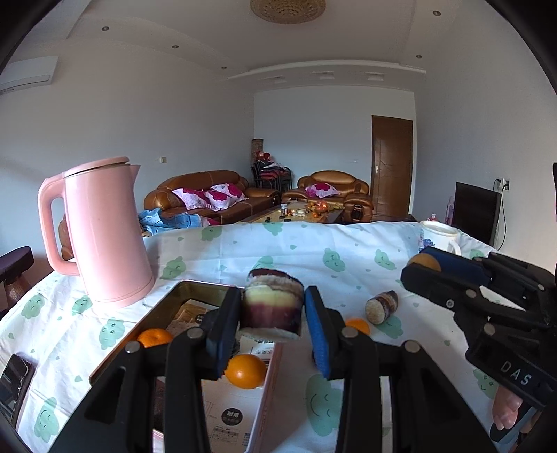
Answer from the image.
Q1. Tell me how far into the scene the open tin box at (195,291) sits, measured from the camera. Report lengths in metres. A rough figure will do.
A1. Looks like 0.3 metres.

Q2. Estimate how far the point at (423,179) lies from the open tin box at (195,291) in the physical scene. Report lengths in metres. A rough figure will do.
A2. Somewhere around 4.1 metres.

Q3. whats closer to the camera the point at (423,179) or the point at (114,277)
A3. The point at (114,277), it seems.

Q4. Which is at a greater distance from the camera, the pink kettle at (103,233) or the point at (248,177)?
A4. The point at (248,177) is farther.

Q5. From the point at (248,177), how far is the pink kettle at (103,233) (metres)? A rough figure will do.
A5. That's roughly 4.4 metres.

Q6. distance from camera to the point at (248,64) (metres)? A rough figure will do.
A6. Around 2.9 metres.

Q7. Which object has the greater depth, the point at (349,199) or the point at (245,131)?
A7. The more distant is the point at (245,131).

